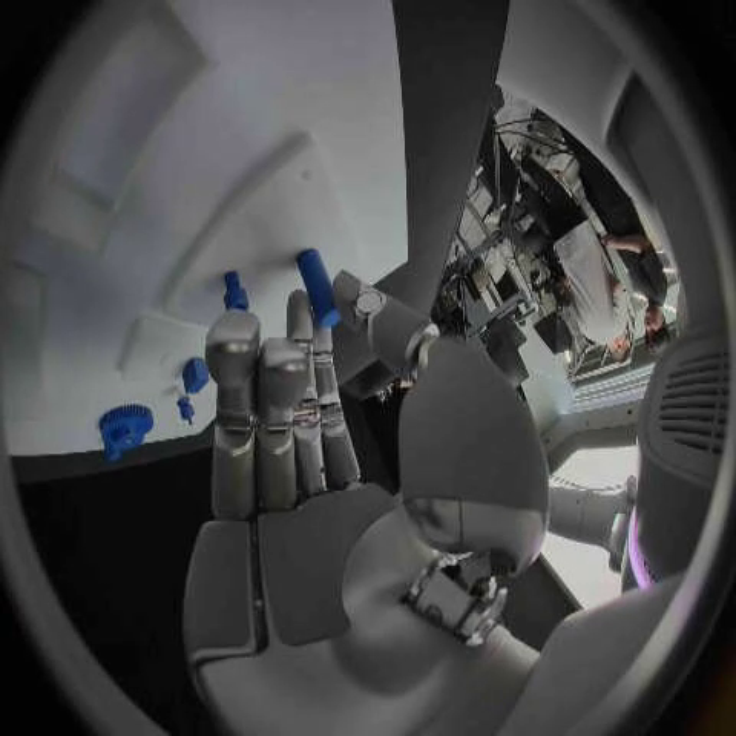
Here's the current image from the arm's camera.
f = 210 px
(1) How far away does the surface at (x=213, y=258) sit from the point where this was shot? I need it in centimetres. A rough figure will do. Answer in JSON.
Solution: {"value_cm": 9}
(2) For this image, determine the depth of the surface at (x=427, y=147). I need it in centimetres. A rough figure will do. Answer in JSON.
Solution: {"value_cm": 10}
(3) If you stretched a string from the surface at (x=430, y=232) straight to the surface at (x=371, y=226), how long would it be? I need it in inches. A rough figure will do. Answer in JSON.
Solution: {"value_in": 3}
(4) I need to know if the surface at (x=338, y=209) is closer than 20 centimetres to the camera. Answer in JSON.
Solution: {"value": true}
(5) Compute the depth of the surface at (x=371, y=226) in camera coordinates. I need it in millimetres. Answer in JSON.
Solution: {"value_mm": 142}
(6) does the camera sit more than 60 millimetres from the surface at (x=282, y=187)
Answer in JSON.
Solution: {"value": true}
